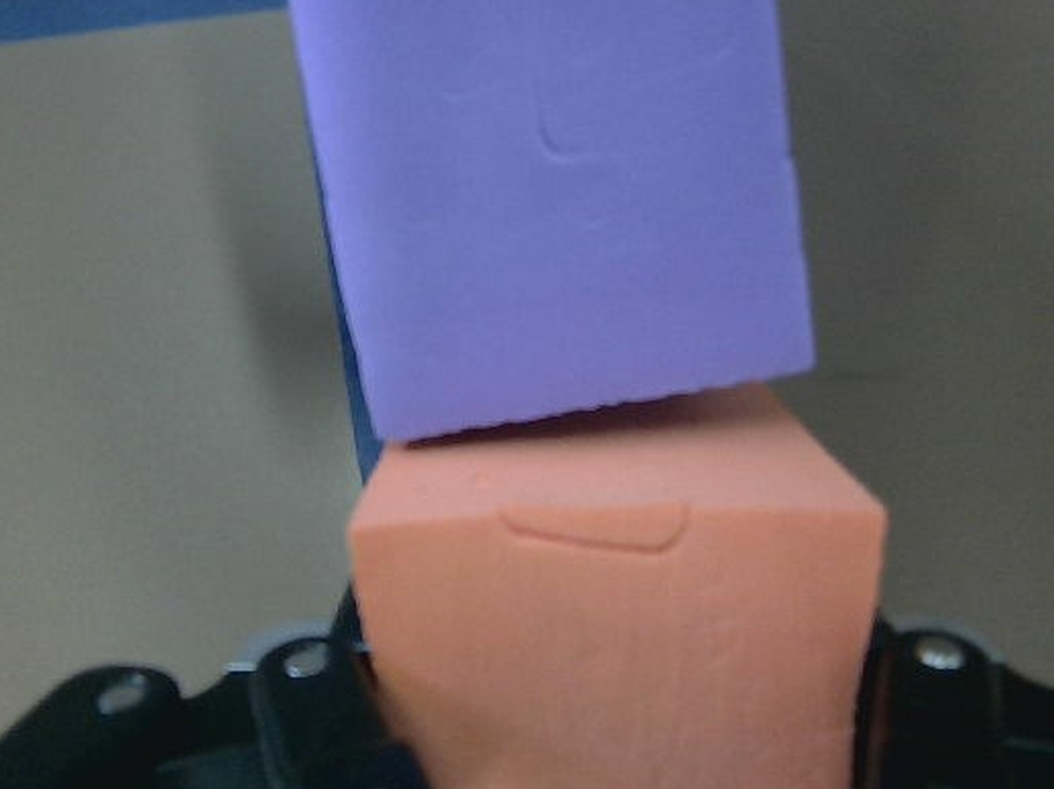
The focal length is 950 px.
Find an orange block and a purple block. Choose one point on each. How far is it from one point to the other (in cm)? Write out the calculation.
Orange block: at (619, 621), depth ≈ 10.4 cm
Purple block: at (558, 153), depth ≈ 11.7 cm
Offset across the image ≈ 5.4 cm
Depth offset = 11.7 − 10.4 = 1.3 cm
Total distance = √(offset across the image² + depth offset²) = √(5.4² + 1.3²) = 5.6 cm
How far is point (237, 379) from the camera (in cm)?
19.0
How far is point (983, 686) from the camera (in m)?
0.10
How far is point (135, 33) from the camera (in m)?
0.18
